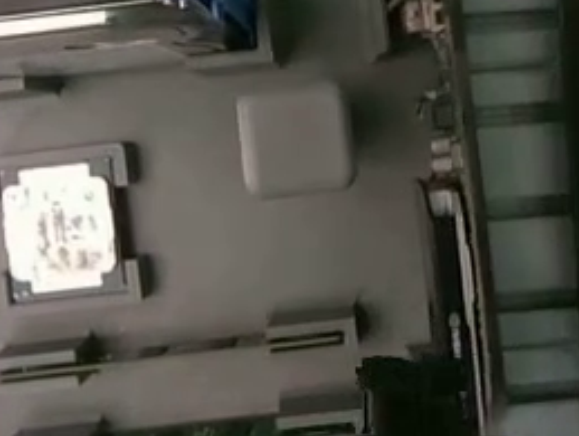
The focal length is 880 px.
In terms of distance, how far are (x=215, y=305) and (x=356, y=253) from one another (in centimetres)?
6.2

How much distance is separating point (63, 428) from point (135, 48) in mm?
177

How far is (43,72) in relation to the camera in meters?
0.336

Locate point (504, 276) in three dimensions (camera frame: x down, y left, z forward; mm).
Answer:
(24, -91, 373)

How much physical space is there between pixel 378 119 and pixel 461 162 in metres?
0.080

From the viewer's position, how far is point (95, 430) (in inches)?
14.69

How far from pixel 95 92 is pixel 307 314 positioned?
12.5 cm

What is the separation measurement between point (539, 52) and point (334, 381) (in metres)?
0.162

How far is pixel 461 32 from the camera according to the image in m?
0.359

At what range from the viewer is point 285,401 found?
1.221 ft

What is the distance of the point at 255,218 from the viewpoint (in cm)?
36.8

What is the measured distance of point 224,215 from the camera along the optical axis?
368 millimetres

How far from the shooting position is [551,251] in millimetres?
370

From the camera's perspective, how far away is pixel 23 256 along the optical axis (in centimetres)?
36.1

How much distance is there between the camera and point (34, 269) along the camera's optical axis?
14.24 inches

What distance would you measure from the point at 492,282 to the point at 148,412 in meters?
0.153

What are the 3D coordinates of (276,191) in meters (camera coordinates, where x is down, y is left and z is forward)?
(-0.007, 0.003, 0.230)

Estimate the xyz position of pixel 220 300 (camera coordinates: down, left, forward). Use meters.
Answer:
(0.033, 0.028, 0.372)
